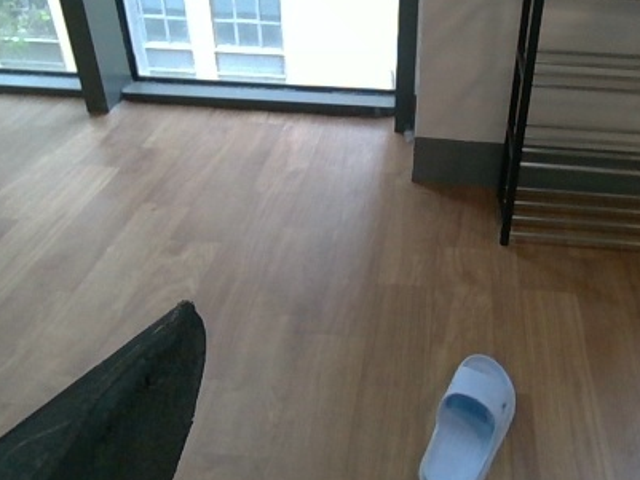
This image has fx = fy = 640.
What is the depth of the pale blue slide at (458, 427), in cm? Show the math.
True size ~ 7.9 cm
Endpoints: (437, 417), (499, 446)
Apparent size = sqrt((499 - 437)**2 + (446 - 417)**2) = 68 px
Distance = focal length * true size / apparent size = 640 * 7.9 / 68 = 74.4 cm
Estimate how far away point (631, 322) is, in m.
0.947
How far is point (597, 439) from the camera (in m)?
0.777
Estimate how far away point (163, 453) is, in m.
0.087
